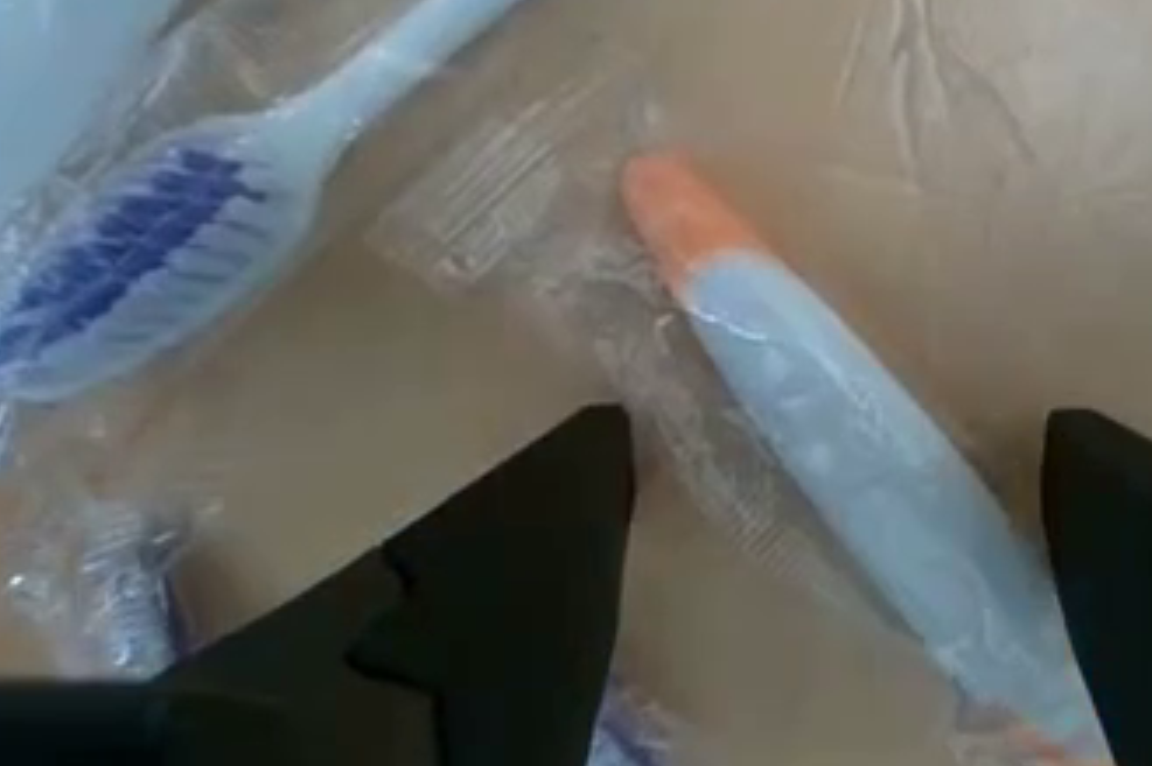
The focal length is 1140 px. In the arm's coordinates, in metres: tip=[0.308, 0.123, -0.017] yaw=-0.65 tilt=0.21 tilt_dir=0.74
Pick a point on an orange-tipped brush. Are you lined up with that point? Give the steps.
Orange-tipped brush: pixel (814, 414)
Where the gripper would land: (836, 454)
Offset right in the picture ≈ -0.003 m
Offset up in the picture ≈ 0.007 m
Picture right, in the arm's axes = (cos(yaw), sin(yaw)) = (cos(-0.65), sin(-0.65)) = (0.796, -0.605)
Picture up, in the arm's axes = (-sin(yaw), cos(yaw)) = (0.605, 0.796)
Move = offset right · picture right + offset up · picture up = -0.003 · (0.796, -0.605) + 0.007 · (0.605, 0.796) = (0.002, 0.007) m
New position = tip + move = (0.308, 0.123) + (0.002, 0.007) = (0.310, 0.130) m
Distance to move = √(0.002² + 0.007²) = 0.007 m
Lined up (within 0.02 m)? 0.007 < 0.02, so yes
